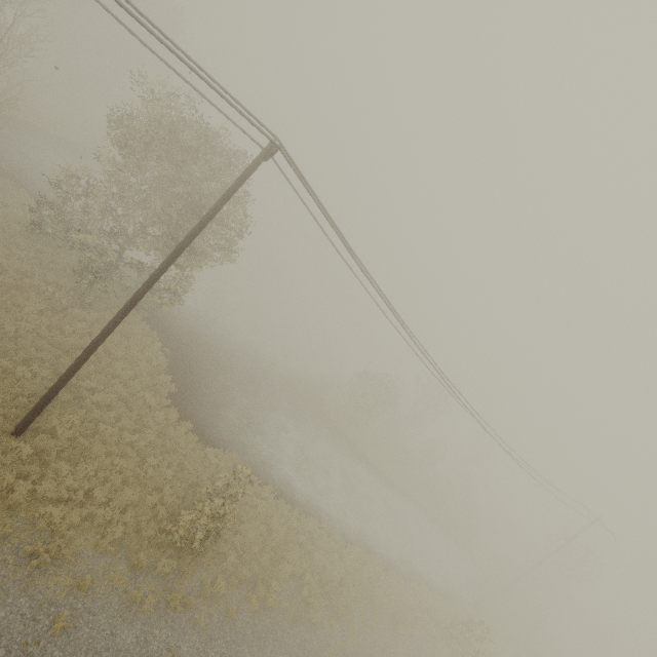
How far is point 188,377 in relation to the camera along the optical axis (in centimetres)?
1983

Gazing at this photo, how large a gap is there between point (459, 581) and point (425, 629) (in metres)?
11.1

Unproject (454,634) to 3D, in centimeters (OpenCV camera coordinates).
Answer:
(805, 1960, 2102)

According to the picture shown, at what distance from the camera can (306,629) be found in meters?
13.5

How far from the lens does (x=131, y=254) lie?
25.5 meters

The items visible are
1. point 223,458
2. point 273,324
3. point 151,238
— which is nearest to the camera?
point 151,238

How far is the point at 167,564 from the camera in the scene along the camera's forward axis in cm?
1131

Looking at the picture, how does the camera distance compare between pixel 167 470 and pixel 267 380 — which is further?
pixel 267 380

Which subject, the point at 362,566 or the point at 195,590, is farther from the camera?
the point at 362,566

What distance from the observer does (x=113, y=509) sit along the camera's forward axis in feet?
36.6

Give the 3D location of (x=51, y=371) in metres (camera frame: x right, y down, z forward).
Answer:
(-11.11, 1.71, 13.20)

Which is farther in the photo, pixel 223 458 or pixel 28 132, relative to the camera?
pixel 28 132

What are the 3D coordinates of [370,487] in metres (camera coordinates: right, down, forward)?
(3.58, 13.67, 28.31)

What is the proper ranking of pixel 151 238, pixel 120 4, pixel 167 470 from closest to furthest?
pixel 120 4 < pixel 167 470 < pixel 151 238

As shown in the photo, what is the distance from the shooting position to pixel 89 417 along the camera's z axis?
12.7 meters

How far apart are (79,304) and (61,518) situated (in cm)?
1105

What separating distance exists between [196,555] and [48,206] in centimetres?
1812

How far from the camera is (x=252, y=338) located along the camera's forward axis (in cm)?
3177

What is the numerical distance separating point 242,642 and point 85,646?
5136mm

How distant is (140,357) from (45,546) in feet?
32.5

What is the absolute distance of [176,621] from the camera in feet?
33.7
